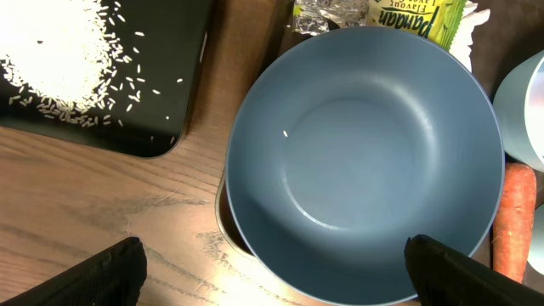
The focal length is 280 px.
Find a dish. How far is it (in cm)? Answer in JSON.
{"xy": [365, 161], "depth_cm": 24.3}
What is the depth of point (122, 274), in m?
0.087
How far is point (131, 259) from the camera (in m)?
0.092
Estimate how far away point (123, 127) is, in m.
0.235
